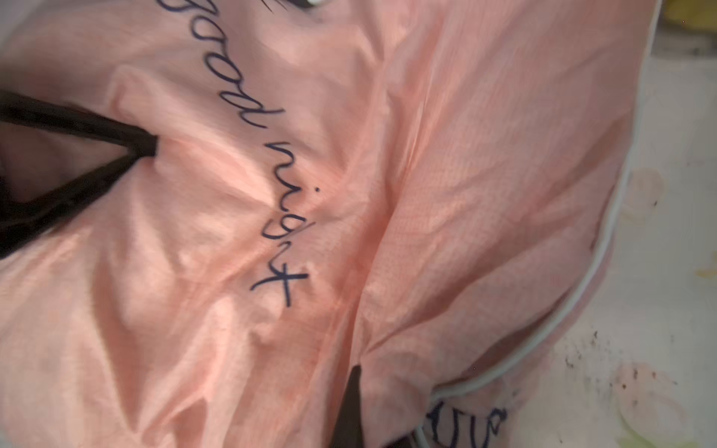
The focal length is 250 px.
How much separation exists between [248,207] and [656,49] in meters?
0.33

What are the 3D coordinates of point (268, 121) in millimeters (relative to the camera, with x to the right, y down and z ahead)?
(-66, -73, 183)

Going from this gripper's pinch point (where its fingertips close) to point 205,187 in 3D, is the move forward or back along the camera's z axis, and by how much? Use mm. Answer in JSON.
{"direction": "forward", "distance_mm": 71}

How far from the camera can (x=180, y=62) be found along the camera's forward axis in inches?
7.03

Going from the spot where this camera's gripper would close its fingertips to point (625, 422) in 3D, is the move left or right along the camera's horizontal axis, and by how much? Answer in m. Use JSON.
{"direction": "right", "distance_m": 0.171}

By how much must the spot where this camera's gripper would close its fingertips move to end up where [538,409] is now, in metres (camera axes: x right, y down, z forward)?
(0.123, 0.066, 0.078)

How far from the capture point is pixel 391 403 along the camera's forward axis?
0.237 ft

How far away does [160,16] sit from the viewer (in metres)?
0.18

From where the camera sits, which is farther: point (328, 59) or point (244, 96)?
point (328, 59)

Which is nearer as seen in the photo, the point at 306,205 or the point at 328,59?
the point at 306,205

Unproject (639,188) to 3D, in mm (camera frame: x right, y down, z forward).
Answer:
(207, -28, 185)

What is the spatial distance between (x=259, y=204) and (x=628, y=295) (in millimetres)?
259

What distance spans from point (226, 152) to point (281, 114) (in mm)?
49

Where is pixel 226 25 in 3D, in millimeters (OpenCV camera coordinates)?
(-101, -144, 191)

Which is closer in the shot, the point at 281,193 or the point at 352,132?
the point at 281,193

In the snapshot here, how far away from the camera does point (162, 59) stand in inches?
7.02

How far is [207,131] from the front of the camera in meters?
0.17

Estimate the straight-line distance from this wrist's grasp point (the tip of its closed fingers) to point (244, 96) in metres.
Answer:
0.19

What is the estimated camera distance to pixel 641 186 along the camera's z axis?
0.18m

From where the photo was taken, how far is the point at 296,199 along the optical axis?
17.2 centimetres

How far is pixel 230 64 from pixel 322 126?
0.263ft

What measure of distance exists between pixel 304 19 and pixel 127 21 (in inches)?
5.03

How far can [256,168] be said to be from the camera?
0.17m

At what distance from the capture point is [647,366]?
16.4cm

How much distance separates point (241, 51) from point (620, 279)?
1.049 feet
